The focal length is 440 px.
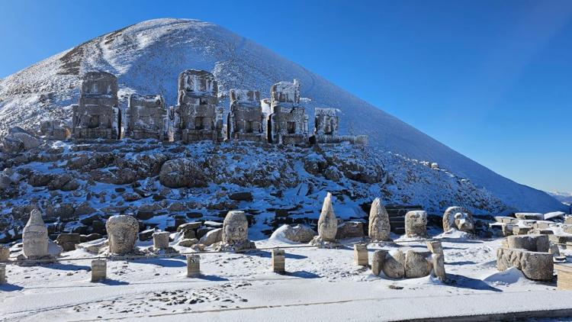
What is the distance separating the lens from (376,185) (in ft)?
72.6

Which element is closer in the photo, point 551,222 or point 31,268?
point 31,268

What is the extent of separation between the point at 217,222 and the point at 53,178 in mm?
7541

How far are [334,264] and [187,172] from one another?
34.3ft

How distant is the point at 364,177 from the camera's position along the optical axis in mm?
22312

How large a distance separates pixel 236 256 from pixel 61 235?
6.40 metres

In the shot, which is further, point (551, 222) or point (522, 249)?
point (551, 222)

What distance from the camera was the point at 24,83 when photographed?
4297cm

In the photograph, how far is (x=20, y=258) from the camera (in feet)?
38.5

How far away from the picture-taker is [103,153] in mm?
19766

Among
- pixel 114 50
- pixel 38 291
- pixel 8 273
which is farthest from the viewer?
pixel 114 50

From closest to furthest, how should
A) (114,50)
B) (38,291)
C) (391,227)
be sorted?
1. (38,291)
2. (391,227)
3. (114,50)

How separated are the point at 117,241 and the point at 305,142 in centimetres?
1410

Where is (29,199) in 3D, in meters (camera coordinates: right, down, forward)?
(-10.02, 1.50, 17.25)

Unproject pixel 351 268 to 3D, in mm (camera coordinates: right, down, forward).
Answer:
(1517, 2464, 10164)

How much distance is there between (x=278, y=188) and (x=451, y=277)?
1187 centimetres

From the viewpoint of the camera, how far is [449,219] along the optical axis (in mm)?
16094

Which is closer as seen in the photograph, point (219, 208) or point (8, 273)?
point (8, 273)

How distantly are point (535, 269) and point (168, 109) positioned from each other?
19748mm

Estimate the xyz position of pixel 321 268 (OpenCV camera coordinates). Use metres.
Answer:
(0.83, 2.52, 10.39)

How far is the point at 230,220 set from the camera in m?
12.7

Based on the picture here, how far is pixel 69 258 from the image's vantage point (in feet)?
39.5

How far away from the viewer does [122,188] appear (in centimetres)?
1859
